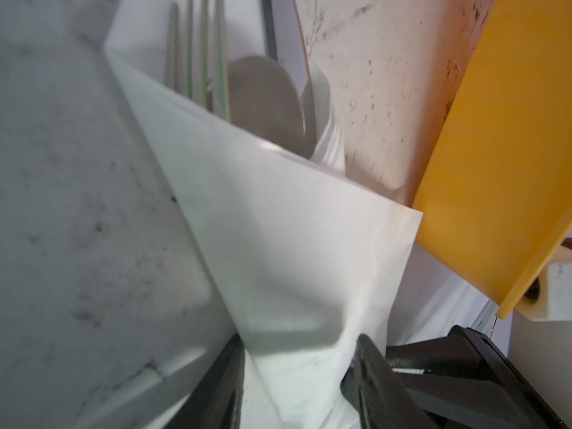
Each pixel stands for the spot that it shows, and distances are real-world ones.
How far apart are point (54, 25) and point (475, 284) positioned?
0.591 ft

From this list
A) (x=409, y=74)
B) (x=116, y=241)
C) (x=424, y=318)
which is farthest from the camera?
(x=424, y=318)

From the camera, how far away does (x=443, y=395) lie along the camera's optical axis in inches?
4.61

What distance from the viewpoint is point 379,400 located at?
6.9cm

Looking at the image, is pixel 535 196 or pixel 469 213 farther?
pixel 469 213

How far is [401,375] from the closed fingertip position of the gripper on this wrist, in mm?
73

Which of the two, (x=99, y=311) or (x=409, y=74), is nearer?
(x=99, y=311)

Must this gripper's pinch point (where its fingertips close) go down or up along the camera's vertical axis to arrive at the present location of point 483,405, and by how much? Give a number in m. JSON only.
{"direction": "down", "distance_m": 0.037}

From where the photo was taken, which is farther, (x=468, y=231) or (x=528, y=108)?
(x=468, y=231)

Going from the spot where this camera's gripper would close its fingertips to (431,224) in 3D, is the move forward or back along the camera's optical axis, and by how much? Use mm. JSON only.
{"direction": "forward", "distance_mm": 47}

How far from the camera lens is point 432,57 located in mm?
128

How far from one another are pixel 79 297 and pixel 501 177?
0.543ft

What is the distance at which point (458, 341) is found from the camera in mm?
152

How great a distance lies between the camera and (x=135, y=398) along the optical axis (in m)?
0.080

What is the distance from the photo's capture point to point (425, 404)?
0.390 feet

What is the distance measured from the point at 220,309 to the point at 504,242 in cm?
13.3

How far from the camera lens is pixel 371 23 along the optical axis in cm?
9.6

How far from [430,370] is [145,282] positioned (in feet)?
0.543

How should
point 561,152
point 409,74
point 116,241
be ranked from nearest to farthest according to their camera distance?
point 116,241 < point 561,152 < point 409,74

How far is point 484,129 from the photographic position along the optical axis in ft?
0.373

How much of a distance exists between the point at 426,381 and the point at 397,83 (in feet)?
0.475

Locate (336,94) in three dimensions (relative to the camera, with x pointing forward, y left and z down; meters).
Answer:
(0.095, -0.021, -0.045)

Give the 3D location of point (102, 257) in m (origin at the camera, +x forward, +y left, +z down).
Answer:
(0.065, 0.047, 0.010)

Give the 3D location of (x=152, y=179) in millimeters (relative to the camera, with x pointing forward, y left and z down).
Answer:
(67, 35, -9)

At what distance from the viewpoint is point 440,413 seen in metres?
0.116

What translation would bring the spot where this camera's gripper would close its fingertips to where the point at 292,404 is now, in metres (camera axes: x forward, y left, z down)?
(0.019, 0.002, 0.033)

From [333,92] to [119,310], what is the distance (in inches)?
3.89
